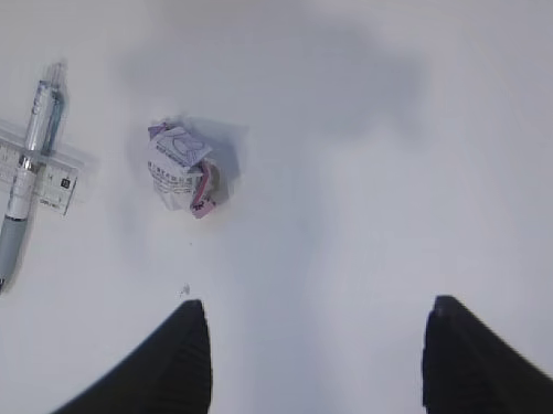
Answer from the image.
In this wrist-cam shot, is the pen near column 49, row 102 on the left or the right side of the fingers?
left
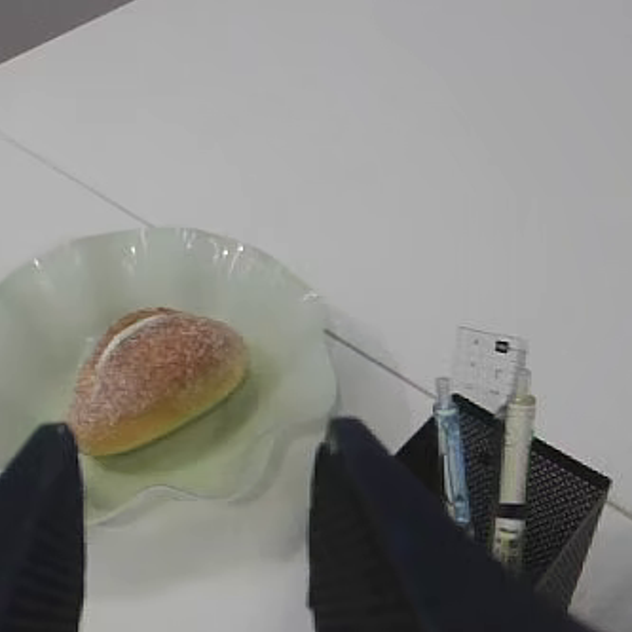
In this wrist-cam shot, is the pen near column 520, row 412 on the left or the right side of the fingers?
right
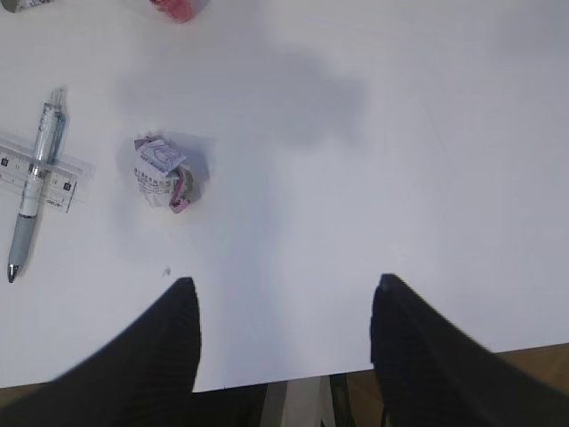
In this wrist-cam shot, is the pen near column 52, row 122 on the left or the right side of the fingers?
left
